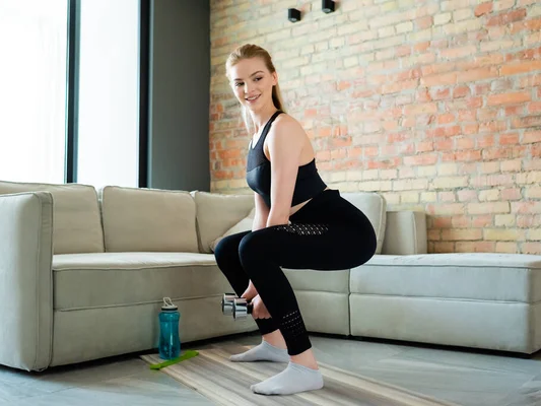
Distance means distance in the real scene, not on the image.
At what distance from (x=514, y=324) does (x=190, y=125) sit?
10.0ft

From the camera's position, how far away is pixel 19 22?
14.0 feet

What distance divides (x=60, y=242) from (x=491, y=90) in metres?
2.49

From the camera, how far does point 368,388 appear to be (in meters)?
2.03

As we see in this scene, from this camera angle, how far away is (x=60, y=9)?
439 centimetres

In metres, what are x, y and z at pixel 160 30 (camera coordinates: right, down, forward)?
(-0.84, -1.32, 4.71)

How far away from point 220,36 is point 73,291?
3.20 metres

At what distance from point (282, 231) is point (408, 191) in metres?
1.98

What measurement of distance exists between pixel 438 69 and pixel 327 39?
0.89m

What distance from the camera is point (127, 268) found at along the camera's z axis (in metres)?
2.50

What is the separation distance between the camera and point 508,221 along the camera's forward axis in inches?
134

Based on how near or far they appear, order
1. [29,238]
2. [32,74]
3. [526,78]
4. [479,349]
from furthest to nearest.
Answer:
[32,74] → [526,78] → [479,349] → [29,238]

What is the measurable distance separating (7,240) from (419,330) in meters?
1.77

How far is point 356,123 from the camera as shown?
13.2ft

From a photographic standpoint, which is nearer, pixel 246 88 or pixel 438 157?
pixel 246 88

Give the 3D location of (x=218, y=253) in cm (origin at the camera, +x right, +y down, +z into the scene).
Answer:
(-20, 20, 239)

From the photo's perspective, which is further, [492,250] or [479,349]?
[492,250]

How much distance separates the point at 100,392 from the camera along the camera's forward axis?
2.00 metres

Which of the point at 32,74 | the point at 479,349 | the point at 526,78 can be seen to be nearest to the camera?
the point at 479,349

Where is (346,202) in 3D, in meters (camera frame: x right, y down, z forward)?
(0.27, 0.00, 2.17)

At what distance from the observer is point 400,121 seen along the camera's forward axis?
12.6 feet

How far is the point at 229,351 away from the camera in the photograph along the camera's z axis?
2652 mm
